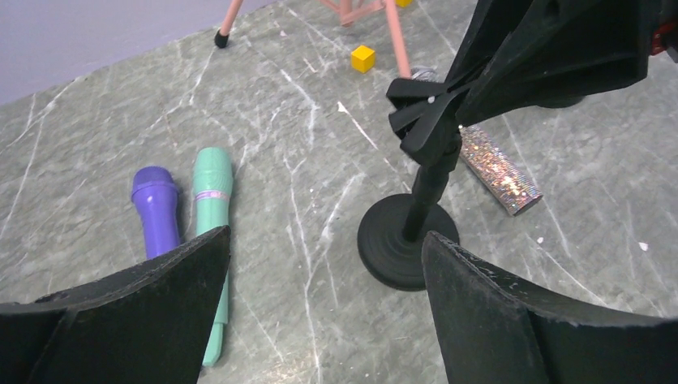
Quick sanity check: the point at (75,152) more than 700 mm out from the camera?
No

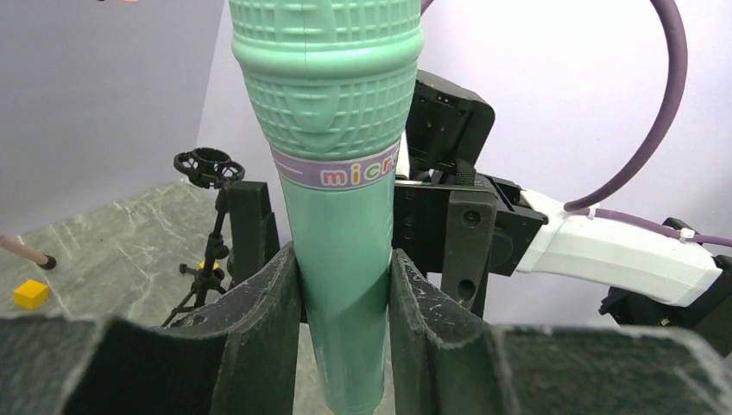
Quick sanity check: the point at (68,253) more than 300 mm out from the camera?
Yes

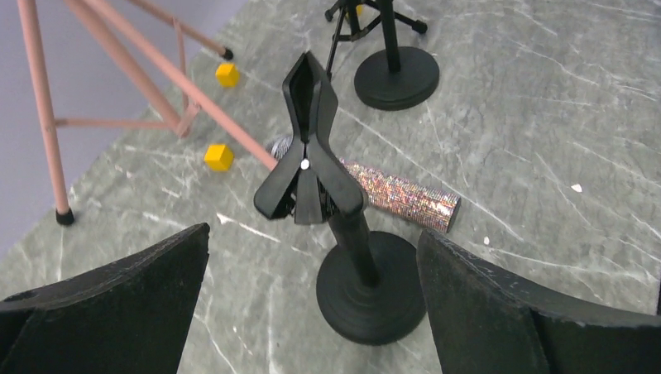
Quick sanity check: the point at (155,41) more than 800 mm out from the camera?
No

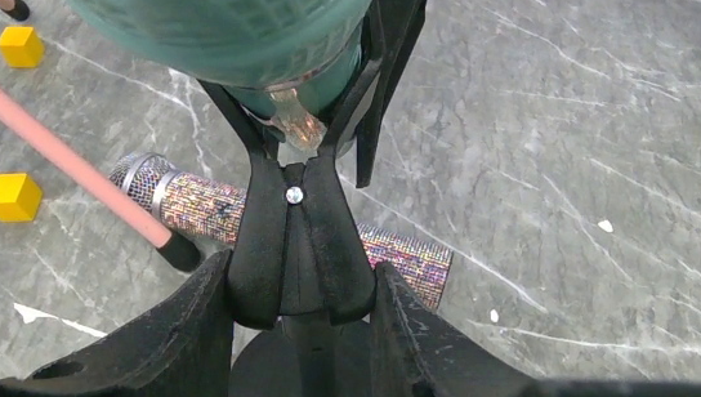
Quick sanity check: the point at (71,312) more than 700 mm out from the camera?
No

